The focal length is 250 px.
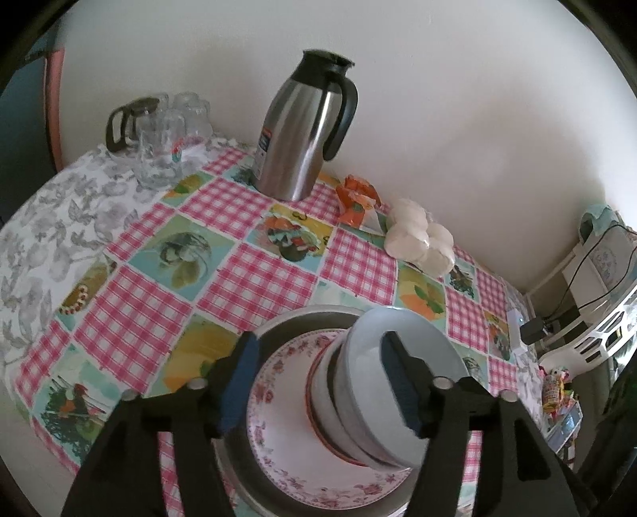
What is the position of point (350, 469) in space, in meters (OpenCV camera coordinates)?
(0.031, 0.184, 0.174)

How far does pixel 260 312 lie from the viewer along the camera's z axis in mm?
286

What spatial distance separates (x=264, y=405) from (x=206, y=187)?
1.194 feet

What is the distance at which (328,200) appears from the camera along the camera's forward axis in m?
0.479

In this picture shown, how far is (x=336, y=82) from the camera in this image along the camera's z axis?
26.8cm

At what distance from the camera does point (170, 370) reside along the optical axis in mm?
206

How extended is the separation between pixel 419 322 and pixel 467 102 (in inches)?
19.98

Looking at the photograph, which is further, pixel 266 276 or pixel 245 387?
pixel 266 276

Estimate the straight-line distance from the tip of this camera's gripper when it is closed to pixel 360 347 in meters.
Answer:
0.027

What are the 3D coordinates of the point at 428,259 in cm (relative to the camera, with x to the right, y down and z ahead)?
(20.2, -2.5, 41.4)

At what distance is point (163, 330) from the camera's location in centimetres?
22.7

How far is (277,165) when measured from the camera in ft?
1.247

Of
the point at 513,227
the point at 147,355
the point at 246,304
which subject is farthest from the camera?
the point at 513,227

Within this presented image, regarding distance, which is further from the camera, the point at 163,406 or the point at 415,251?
the point at 415,251

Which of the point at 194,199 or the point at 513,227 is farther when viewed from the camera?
the point at 513,227

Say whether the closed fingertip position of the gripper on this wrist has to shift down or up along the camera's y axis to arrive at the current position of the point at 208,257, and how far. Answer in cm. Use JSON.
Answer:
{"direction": "up", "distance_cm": 5.6}

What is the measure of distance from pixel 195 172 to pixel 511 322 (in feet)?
2.550

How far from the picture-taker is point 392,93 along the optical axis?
39.3 centimetres

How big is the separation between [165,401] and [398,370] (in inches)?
3.61

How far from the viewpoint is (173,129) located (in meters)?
0.299

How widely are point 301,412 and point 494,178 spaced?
62.1cm

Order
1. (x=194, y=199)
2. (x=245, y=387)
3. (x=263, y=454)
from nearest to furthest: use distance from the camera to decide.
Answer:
(x=245, y=387) < (x=263, y=454) < (x=194, y=199)

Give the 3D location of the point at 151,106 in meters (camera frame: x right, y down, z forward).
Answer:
(-0.355, -0.356, 0.336)

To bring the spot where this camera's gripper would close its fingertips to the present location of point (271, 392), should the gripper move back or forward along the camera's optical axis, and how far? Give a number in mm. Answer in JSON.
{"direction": "forward", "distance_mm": 66}

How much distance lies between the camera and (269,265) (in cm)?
33.2

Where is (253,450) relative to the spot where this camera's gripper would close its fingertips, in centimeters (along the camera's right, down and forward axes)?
(-4.9, 10.1, 1.5)

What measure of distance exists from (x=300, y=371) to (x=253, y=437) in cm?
8.1
